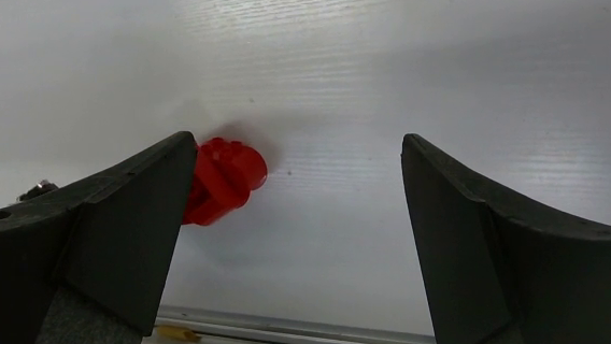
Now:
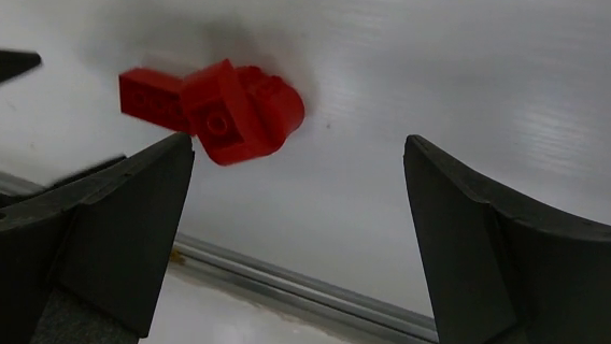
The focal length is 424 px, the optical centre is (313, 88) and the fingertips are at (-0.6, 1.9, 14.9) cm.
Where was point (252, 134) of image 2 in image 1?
[220, 192]
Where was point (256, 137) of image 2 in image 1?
[224, 193]
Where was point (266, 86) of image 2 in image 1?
[227, 150]
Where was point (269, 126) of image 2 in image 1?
[234, 182]
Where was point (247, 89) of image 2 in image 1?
[212, 156]
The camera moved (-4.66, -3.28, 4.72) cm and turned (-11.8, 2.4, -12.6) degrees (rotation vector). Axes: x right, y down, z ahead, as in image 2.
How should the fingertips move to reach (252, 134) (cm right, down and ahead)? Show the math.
In image 1: (220, 192)
Lens distortion: small
Corrected for the turn = (220, 192) rotated by (11.8, -2.4, 12.6) degrees = (193, 80)
Disparity in x = 193 − 252 = -59 px
Pixels from centre = 193 − 313 = -120 px
Depth = (focal length × move right − pixels from centre × move ahead) / disparity = (424 × (-4.66) − (-120) × 4.72) / (-59) = (-1975.84 − (-566.4)) / (-59) = -1409.44 / (-59) = 23.9 cm
Right of the camera = (x − centre x) × depth / focal length = (252 − 313) × 23.9 / 424 = -3.4 cm
Down from the camera = (y − centre y) × depth / focal length = (134 − 88) × 23.9 / 424 = 2.6 cm
Offset = (right, down, depth) − fingertips = (-3.4, 2.6, 23.9) − (-0.6, 1.9, 14.9) = (-2.8, 0.7, 9.0) cm
Between the fingers? no
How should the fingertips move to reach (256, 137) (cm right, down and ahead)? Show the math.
In image 1: (224, 193)
Lens distortion: small
Corrected for the turn = (224, 193) rotated by (11.8, -2.4, 12.6) degrees = (197, 82)
Disparity in x = 197 − 256 = -59 px
Pixels from centre = 197 − 313 = -116 px
Depth = (focal length × move right − pixels from centre × move ahead) / disparity = (424 × (-4.66) − (-116) × 4.72) / (-59) = (-1975.84 − (-547.52)) / (-59) = -1428.32 / (-59) = 24.2 cm
Right of the camera = (x − centre x) × depth / focal length = (256 − 313) × 24.2 / 424 = -3.3 cm
Down from the camera = (y − centre y) × depth / focal length = (137 − 88) × 24.2 / 424 = 2.8 cm
Offset = (right, down, depth) − fingertips = (-3.3, 2.8, 24.2) − (-0.6, 1.9, 14.9) = (-2.7, 0.9, 9.3) cm
Between the fingers? no
